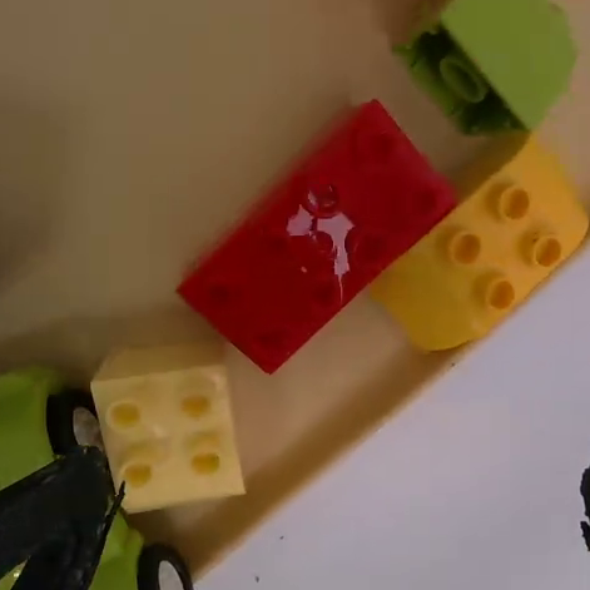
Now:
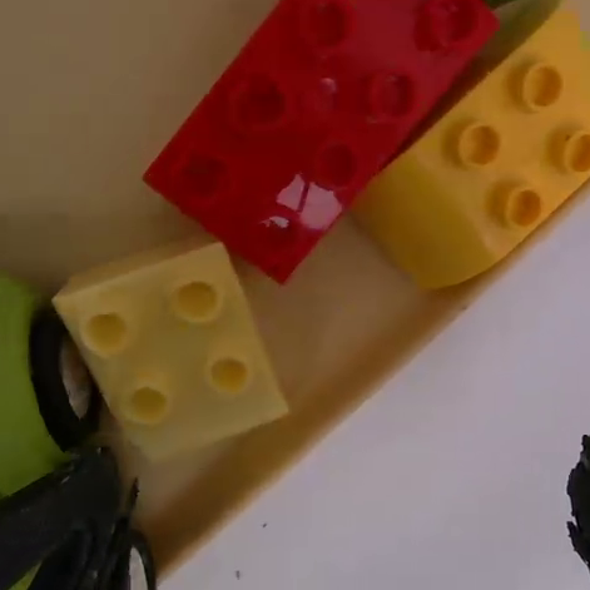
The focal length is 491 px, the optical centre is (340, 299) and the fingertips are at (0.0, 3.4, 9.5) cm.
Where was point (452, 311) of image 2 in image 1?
[442, 367]
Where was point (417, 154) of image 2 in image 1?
[417, 253]
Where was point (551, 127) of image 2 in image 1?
[522, 233]
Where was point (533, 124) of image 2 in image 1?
[507, 232]
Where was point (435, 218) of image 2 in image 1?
[430, 300]
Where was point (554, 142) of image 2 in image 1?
[524, 244]
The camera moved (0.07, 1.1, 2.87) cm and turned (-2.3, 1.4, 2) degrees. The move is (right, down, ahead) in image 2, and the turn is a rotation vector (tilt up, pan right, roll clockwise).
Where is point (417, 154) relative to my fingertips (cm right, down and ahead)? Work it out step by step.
In image 1: (417, 253)
Lens distortion: small
Without the rotation = (417, 253) rotated by (2.3, -1.4, -2) degrees = (403, 231)
Disparity in y = 231 − 154 = 77 px
Pixels from centre = 231 − 299 = -68 px
Depth = (focal length × move down − pixels from centre × move ahead) ÷ disparity = (491 × 1.1 − (-68) × 2.87) ÷ 77 = (540.1 − (-195.16)) ÷ 77 = 735.26 ÷ 77 = 9.5 cm
Right of the camera = (x − centre x) × depth ÷ focal length = (417 − 340) × 9.5 ÷ 491 = 1.5 cm
Down from the camera = (y − centre y) × depth ÷ focal length = (154 − 299) × 9.5 ÷ 491 = -2.8 cm
Offset = (right, down, depth) − fingertips = (1.5, -2.8, 9.5) − (0.0, 3.4, 9.5) = (1.5, -6.2, 0.0) cm
Between the fingers? no
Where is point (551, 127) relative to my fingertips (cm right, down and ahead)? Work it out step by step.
In image 1: (522, 233)
Lens distortion: small
Without the rotation = (522, 233) rotated by (2.3, -1.4, -2) degrees = (507, 207)
Disparity in y = 207 − 127 = 80 px
Pixels from centre = 207 − 299 = -92 px
Depth = (focal length × move down − pixels from centre × move ahead) ÷ disparity = (491 × 1.1 − (-92) × 2.87) ÷ 80 = (540.1 − (-264.04)) ÷ 80 = 804.14 ÷ 80 = 10.1 cm
Right of the camera = (x − centre x) × depth ÷ focal length = (551 − 340) × 10.1 ÷ 491 = 4.3 cm
Down from the camera = (y − centre y) × depth ÷ focal length = (127 − 299) × 10.1 ÷ 491 = -3.5 cm
Offset = (right, down, depth) − fingertips = (4.3, -3.5, 10.1) − (0.0, 3.4, 9.5) = (4.3, -6.9, 0.6) cm
Between the fingers? no
